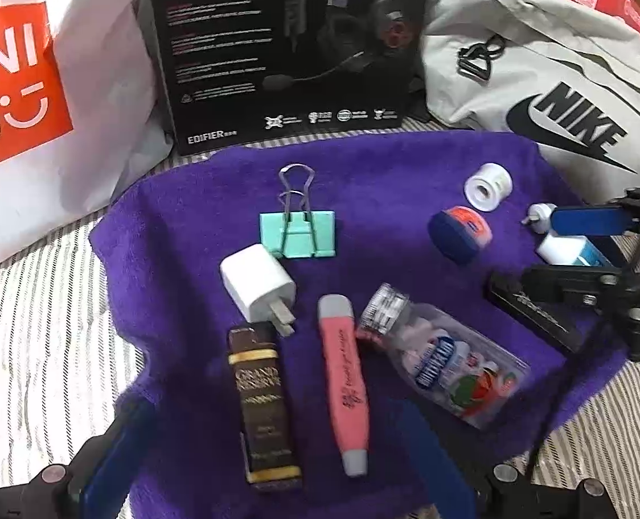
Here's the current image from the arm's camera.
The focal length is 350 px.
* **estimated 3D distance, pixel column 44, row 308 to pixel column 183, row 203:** 0.117 m.
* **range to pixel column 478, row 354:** 0.139 m.
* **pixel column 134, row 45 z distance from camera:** 0.172 m.
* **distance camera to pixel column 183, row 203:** 0.200 m.
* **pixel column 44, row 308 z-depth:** 0.175 m.
